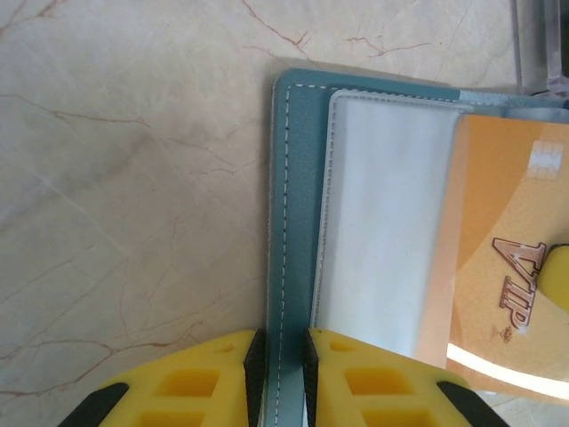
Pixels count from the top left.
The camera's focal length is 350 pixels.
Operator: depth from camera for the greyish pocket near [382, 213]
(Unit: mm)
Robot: ~96 millimetres
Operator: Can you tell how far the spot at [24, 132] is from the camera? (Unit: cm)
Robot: ~6.2 centimetres
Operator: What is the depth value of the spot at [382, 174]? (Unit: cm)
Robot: ~9.3 centimetres
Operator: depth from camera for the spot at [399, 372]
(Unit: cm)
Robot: ~6.7 centimetres
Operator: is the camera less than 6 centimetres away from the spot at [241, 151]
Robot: no
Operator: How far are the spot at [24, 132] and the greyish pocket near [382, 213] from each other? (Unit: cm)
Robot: ~8.3 centimetres
